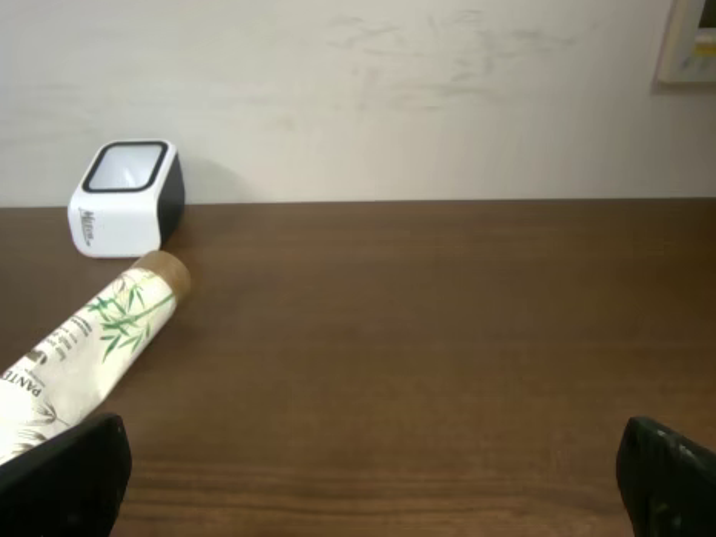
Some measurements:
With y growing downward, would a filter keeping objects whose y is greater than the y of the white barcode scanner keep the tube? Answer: yes
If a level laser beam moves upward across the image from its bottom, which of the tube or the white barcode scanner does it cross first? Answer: the tube
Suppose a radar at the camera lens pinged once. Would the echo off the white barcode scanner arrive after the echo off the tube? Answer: yes
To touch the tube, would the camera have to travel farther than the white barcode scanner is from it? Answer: no
